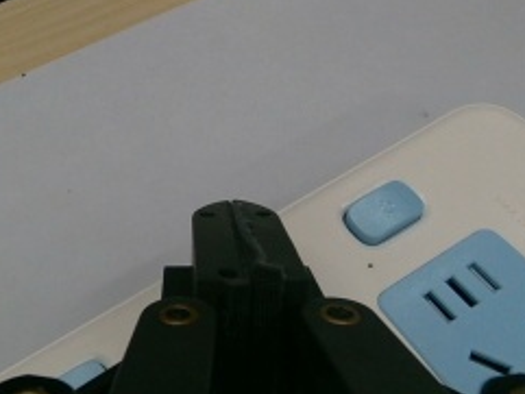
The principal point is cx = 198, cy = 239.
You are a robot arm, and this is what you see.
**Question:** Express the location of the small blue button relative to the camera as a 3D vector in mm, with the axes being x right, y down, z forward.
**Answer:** 45, -7, 115

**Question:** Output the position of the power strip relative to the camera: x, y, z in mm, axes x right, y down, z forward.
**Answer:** 72, -16, 117

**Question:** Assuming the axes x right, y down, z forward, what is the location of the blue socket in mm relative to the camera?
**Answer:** 62, 19, 98

